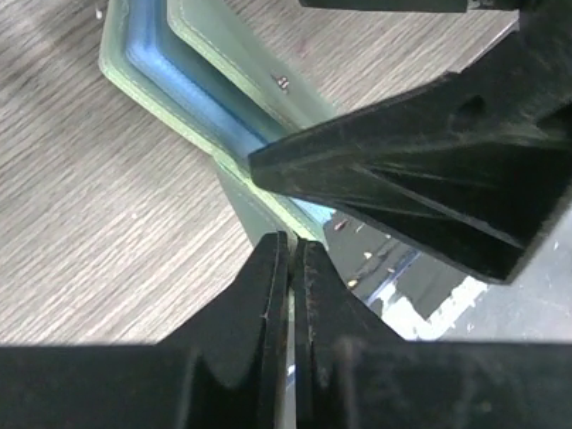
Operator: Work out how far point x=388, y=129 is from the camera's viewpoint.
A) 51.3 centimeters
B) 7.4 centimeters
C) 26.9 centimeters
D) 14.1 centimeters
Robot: D)
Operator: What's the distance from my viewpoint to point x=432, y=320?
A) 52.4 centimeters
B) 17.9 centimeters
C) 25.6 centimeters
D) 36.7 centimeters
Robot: D)
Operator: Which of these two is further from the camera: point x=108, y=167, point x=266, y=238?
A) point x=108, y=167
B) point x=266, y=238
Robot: A)
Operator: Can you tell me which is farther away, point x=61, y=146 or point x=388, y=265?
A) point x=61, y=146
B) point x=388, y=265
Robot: B)
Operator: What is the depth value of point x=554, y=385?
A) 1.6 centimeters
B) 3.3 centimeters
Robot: B)
